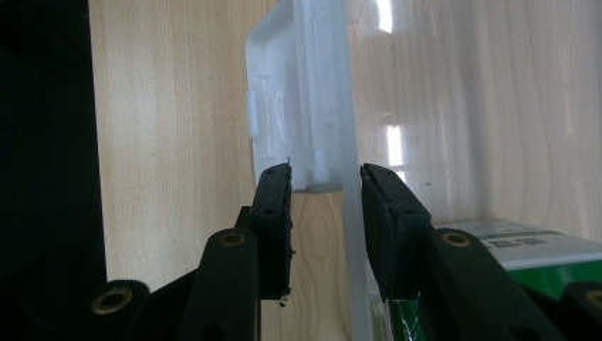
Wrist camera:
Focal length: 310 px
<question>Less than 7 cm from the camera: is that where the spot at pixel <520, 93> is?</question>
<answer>nope</answer>
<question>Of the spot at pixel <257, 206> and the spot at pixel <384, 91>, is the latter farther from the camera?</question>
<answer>yep</answer>
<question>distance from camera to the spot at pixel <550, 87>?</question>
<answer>approx. 17.0 cm</answer>
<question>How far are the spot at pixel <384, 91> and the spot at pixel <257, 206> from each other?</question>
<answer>approx. 12.6 cm</answer>
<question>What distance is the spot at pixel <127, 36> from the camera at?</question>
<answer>approx. 18.8 cm</answer>
